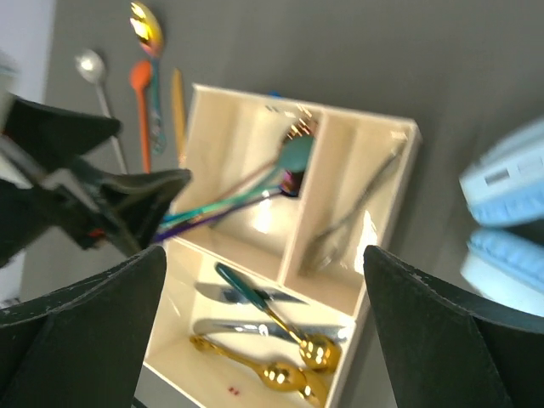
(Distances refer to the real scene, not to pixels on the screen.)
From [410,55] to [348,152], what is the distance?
10.7 centimetres

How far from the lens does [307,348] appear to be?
0.363 meters

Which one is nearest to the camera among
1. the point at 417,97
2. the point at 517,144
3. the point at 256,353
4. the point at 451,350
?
the point at 451,350

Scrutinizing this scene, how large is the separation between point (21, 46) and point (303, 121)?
2.011 ft

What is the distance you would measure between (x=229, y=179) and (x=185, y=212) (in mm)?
75

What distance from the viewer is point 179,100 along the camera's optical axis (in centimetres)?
45.4

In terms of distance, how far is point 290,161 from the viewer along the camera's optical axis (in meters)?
0.352

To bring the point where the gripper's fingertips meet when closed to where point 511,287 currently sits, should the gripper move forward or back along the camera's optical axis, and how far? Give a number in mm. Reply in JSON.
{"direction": "forward", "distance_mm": 65}

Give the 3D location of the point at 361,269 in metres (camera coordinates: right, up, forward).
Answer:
(0.092, -0.063, 0.339)

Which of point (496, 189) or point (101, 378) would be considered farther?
point (496, 189)

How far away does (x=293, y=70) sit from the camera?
14.66 inches

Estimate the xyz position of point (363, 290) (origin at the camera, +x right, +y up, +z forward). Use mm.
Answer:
(76, -69, 277)

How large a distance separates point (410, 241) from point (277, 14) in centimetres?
29.1

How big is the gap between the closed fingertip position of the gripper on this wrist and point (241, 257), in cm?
21.3

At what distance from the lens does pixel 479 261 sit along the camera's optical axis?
0.754 ft

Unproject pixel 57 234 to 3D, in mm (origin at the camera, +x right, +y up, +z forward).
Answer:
(-398, -51, 612)

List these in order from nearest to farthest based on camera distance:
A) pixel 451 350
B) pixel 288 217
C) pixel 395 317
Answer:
1. pixel 451 350
2. pixel 395 317
3. pixel 288 217

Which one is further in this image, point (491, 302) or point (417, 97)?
point (417, 97)

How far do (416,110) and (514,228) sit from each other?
0.134 meters

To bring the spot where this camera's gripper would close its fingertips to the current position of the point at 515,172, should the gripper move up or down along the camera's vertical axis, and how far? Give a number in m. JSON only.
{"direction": "up", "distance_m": 0.043}

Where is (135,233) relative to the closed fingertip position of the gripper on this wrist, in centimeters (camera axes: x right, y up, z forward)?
(-9.6, 0.1, 9.5)

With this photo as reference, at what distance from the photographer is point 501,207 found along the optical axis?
22.2 cm

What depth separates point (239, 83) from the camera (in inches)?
16.05

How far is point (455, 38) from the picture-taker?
0.971 feet

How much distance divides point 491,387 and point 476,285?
0.632ft

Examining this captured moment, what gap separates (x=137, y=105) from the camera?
0.494 m

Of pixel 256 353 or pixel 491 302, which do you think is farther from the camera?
pixel 256 353
